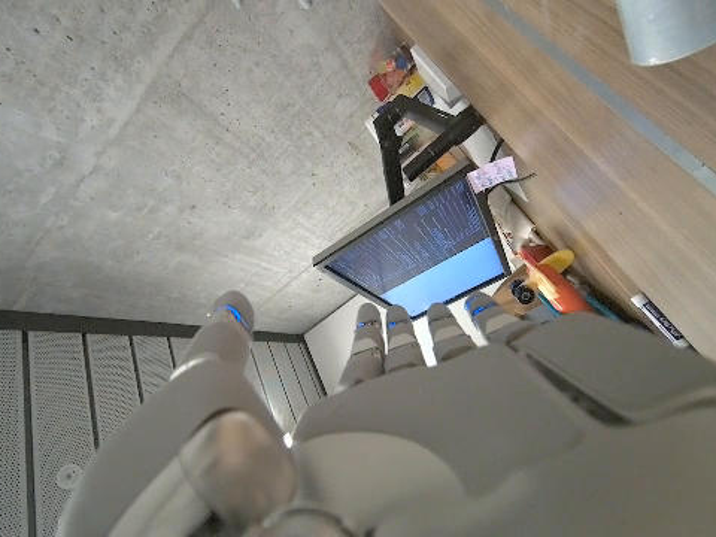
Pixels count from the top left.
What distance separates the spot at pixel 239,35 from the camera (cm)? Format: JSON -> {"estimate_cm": 85.9}
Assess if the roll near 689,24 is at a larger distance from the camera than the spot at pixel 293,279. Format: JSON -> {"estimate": false}
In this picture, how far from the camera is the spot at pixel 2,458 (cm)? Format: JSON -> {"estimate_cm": 88.3}
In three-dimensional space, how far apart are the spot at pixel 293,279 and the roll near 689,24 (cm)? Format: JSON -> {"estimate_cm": 187.6}
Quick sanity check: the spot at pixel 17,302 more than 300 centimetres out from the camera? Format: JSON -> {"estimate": false}
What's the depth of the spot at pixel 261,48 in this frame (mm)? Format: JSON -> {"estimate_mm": 911}
